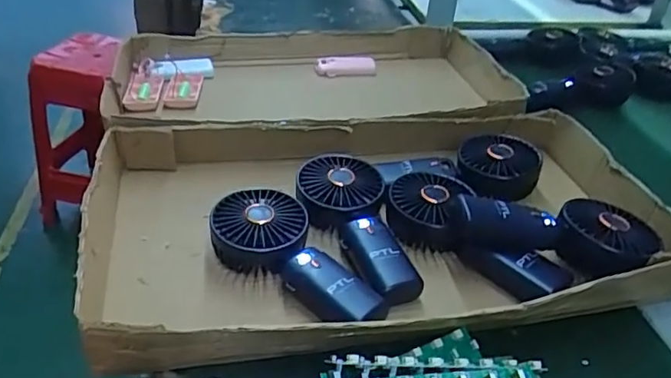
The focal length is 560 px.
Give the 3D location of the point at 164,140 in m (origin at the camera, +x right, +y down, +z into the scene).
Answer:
(-0.177, -0.050, 0.580)

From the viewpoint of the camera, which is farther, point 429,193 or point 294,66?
point 294,66

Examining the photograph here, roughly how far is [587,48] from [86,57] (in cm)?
113.7

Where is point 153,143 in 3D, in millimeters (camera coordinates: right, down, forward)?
(-188, -47, 579)

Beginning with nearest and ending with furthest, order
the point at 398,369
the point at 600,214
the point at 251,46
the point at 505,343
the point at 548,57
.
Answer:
1. the point at 398,369
2. the point at 505,343
3. the point at 600,214
4. the point at 251,46
5. the point at 548,57

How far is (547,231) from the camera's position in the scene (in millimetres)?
509

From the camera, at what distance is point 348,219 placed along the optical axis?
1.752 ft

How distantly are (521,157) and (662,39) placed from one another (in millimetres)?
633

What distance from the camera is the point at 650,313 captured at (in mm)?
499

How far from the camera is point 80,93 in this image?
4.396ft

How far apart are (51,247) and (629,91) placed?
1428mm

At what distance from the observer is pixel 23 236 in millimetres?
1517

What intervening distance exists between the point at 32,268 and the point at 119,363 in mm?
1245

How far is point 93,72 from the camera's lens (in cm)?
132.7

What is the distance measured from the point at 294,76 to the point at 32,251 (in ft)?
3.406

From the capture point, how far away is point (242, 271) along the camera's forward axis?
504mm

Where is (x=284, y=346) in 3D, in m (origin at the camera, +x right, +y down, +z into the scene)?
(-0.039, 0.118, 0.419)

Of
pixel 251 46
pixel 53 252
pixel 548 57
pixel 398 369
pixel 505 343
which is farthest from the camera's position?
pixel 53 252

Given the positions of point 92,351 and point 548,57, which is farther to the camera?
point 548,57

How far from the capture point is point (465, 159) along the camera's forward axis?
0.629 meters

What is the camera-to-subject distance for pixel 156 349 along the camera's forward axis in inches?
15.45

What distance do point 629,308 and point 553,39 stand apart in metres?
0.608

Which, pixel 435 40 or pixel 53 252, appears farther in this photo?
pixel 53 252
